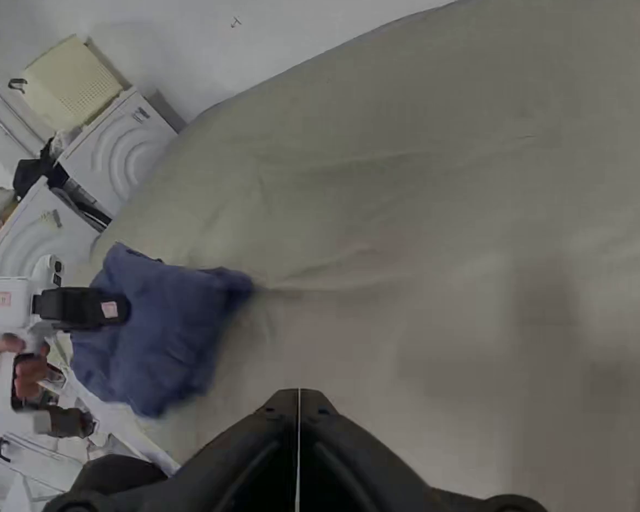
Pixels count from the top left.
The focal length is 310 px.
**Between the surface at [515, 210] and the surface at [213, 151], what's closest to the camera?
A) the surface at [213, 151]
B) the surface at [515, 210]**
B) the surface at [515, 210]

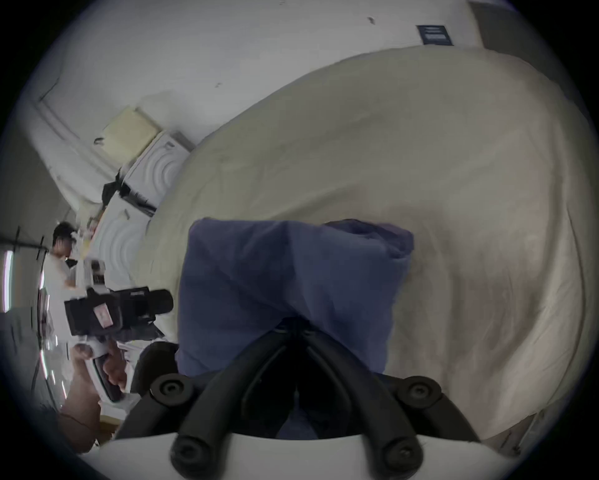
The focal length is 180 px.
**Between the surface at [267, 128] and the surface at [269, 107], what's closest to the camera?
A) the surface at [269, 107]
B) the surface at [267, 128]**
B) the surface at [267, 128]

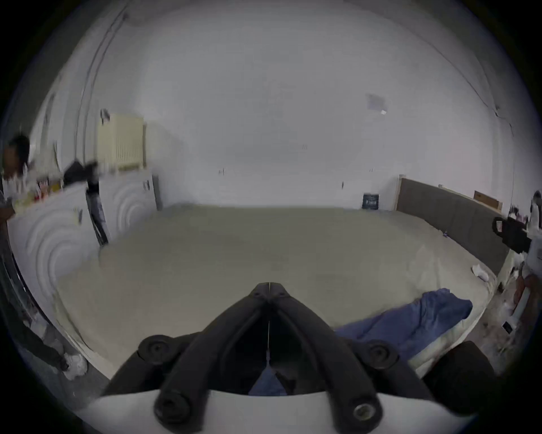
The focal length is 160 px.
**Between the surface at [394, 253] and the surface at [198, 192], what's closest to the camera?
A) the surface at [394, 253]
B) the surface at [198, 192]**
A) the surface at [394, 253]

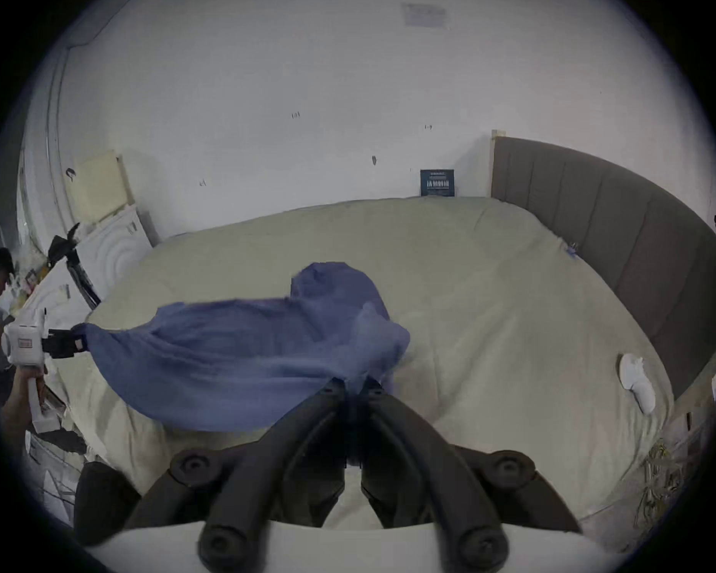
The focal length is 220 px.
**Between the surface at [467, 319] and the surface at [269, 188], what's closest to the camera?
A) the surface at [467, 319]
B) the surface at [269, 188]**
A) the surface at [467, 319]

